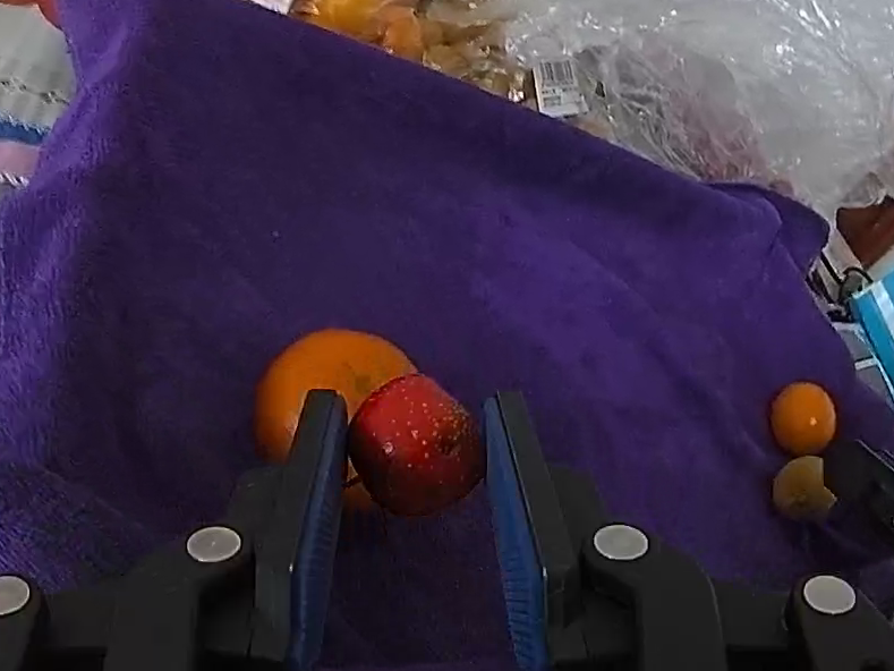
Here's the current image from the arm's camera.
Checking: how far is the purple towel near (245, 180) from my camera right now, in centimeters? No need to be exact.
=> 21 cm
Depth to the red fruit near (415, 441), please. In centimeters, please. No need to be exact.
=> 11 cm
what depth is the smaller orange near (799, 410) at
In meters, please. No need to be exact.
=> 0.26 m
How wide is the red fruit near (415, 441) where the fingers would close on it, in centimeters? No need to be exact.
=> 2 cm
